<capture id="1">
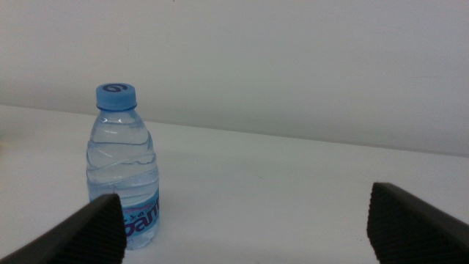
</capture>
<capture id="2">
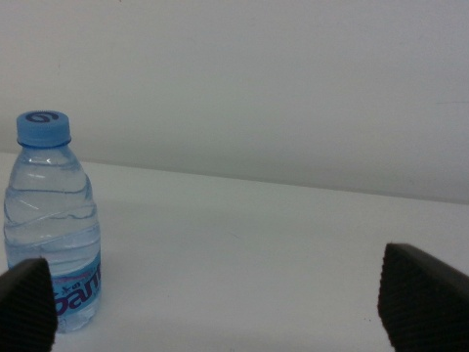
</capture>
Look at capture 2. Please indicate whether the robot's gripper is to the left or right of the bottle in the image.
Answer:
right
